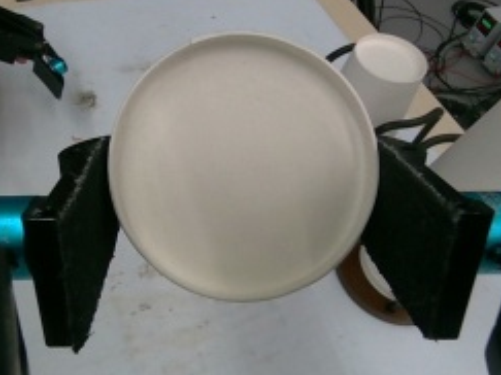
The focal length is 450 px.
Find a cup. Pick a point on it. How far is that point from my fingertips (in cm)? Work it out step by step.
Where the fingertips would meet: at (236, 219), depth ≈ 11.2 cm
Cup: at (386, 64), depth ≈ 32.2 cm
Ahead = object depth - fingertip depth = 32.2 - 11.2 = 21.0 cm
Right of the fingertips ≈ 12.4 cm
Down from the fingertips ≈ -9.9 cm
Distance = √(ahead² + right² + down²) = √(21.0² + 12.4² + (-9.9)²) = 26.3 cm
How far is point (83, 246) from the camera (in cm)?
8.5
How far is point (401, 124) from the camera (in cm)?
31.7
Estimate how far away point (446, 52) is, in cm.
168.6
